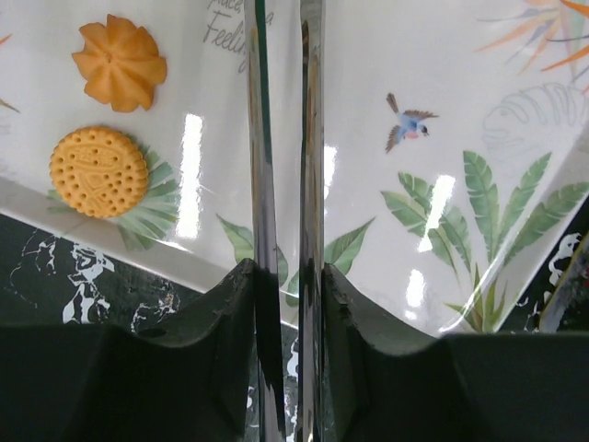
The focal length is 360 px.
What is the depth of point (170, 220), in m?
0.202
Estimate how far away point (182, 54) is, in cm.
17.9
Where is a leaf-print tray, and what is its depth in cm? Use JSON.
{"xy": [456, 105], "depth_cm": 19.6}
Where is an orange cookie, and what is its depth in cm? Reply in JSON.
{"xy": [98, 172], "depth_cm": 18.1}
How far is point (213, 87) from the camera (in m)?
0.184
